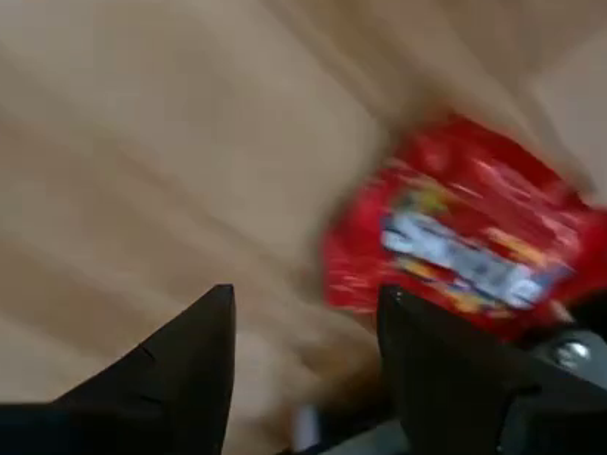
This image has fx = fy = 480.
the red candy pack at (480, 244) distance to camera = 14.0 centimetres
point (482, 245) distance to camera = 14.0 centimetres
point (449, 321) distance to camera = 8.7 centimetres
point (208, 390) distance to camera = 7.6 centimetres
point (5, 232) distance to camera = 13.3 centimetres
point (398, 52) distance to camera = 11.3 centimetres
